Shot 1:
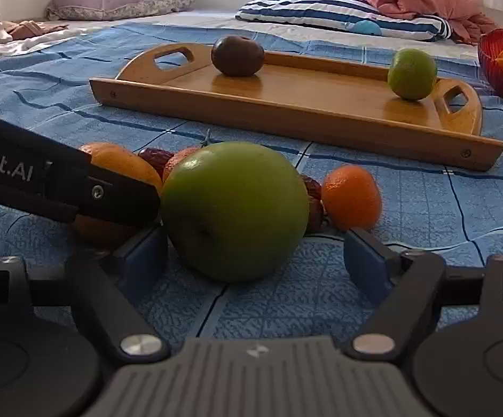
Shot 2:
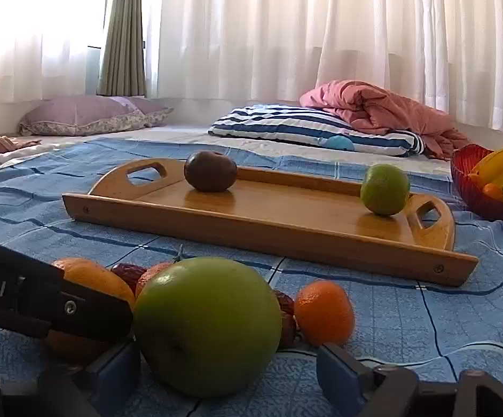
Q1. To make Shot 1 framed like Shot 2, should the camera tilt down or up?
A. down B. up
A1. B.

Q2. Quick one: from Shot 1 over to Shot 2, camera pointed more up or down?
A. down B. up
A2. B.

